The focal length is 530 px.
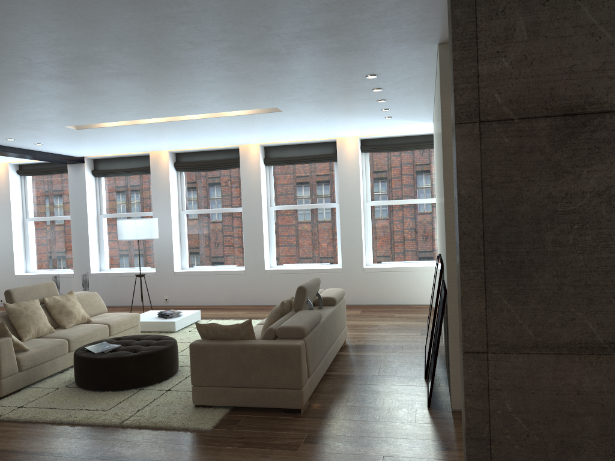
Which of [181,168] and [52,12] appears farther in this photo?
[181,168]

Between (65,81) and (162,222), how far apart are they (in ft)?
18.2

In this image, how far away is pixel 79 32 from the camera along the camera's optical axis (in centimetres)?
369

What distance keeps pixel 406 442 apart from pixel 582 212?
2.29m

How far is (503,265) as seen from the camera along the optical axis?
7.57 feet

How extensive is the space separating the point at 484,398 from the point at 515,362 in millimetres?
209

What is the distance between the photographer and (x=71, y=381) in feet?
18.4

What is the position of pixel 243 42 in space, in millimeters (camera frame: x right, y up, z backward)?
(-487, 1435, -4058)

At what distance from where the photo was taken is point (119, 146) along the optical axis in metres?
9.32

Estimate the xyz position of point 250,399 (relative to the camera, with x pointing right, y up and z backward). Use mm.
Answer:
(-487, -1434, -4519)

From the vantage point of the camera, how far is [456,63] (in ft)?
7.60

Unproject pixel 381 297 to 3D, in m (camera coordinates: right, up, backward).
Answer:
(1.31, -1.19, -9.48)

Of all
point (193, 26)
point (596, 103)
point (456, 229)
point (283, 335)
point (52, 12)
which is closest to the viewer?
point (596, 103)

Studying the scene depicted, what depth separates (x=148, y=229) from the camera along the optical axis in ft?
30.3

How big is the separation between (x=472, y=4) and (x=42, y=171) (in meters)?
10.8

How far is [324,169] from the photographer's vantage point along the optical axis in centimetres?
999

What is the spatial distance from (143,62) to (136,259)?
23.1 feet

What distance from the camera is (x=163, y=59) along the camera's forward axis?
439 centimetres

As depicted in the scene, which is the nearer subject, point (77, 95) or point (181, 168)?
point (77, 95)

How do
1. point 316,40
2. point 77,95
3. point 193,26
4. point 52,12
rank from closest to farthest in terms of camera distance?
point 52,12
point 193,26
point 316,40
point 77,95

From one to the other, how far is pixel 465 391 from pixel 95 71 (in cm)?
402

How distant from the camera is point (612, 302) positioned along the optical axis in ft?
7.27

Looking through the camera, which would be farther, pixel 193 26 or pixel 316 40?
pixel 316 40
